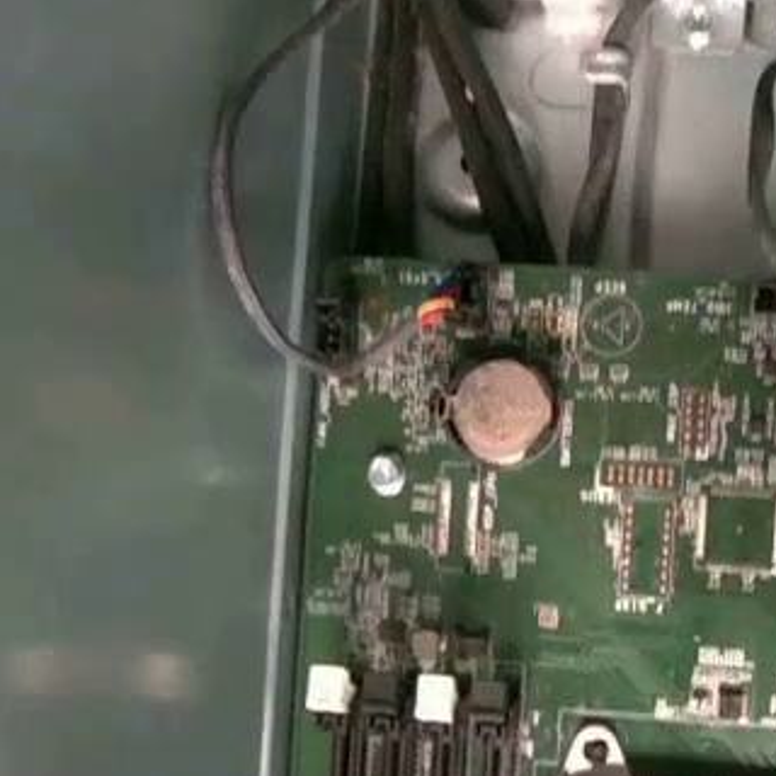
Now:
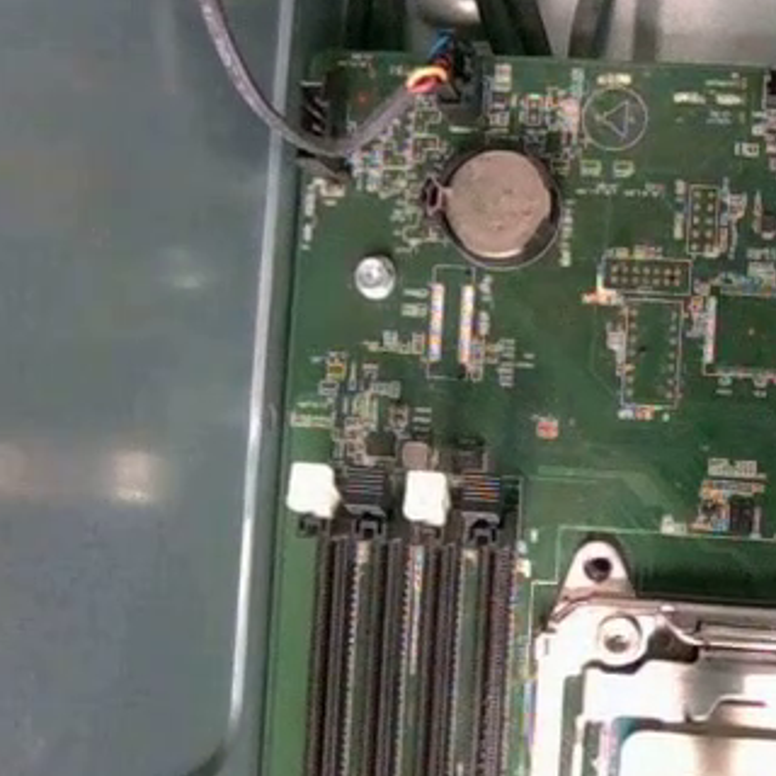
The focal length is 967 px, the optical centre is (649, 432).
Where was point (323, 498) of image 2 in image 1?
[339, 695]
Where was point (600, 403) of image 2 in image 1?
[597, 595]
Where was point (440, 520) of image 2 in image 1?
[448, 718]
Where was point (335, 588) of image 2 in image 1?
[350, 775]
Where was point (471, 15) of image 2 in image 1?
[476, 211]
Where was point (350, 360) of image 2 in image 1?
[363, 551]
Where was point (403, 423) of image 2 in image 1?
[413, 611]
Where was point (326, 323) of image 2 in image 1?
[340, 517]
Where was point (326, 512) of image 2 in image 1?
[341, 708]
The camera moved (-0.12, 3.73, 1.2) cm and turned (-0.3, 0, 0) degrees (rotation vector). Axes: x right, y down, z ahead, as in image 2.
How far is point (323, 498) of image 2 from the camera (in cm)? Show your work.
In image 1: (339, 695)
Lens distortion: small
Without the rotation = (339, 695) rotated by (0.3, 0, 0) degrees = (339, 690)
Parallax in y = 690 - 498 = 192 px
Pixels from centre = 690 - 432 = 258 px
Depth = (focal length × move down - pixels from centre × move ahead) / parallax = (967 × 3.73 - 258 × 1.2) / 192 = (3606.91 - 309.6) / 192 = 3297.31 / 192 = 17.2 cm
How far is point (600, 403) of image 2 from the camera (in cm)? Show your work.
In image 1: (597, 595)
Lens distortion: small
Without the rotation = (597, 595) rotated by (0.3, 0, 0) degrees = (597, 590)
Parallax in y = 590 - 403 = 187 px
Pixels from centre = 590 - 432 = 158 px
Depth = (focal length × move down - pixels from centre × move ahead) / parallax = (967 × 3.73 - 158 × 1.2) / 187 = (3606.91 - 189.6) / 187 = 3417.31 / 187 = 18.3 cm
